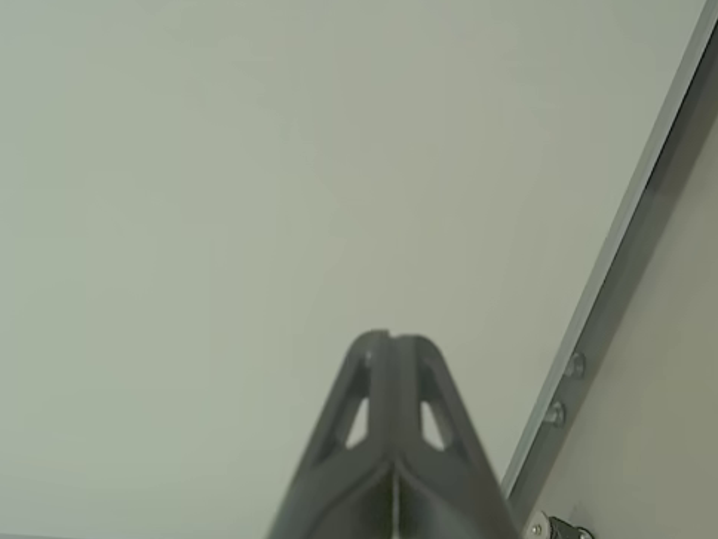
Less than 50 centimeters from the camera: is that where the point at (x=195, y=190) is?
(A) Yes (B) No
B
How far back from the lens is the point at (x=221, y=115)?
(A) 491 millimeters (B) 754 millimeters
B
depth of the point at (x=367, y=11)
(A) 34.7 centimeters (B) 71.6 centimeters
B
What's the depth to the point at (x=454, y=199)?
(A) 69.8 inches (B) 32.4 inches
B
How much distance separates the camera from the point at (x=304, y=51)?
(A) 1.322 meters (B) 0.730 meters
B
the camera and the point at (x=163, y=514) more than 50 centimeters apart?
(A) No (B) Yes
B
